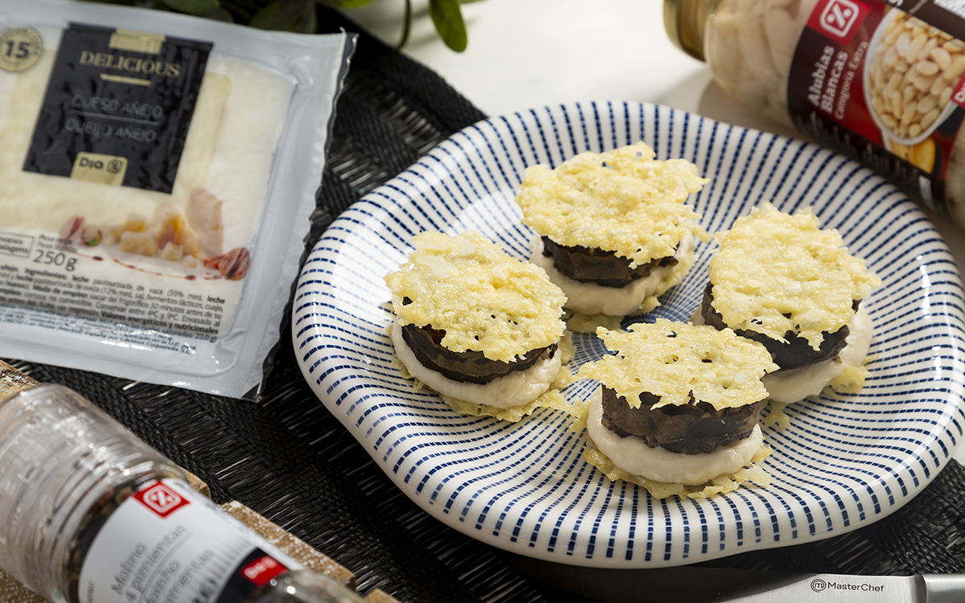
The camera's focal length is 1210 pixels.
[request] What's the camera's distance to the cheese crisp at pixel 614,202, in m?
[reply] 0.40 m or so.
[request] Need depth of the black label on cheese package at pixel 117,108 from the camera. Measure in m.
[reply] The camera is 0.43 m from the black label on cheese package at pixel 117,108.
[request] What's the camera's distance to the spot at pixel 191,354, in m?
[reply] 0.40 m.
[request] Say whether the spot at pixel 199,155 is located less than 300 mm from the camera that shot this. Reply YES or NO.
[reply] NO
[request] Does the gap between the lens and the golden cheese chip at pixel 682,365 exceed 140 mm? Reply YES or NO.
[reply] YES
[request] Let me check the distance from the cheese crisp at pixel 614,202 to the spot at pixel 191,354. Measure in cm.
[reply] roughly 15 cm
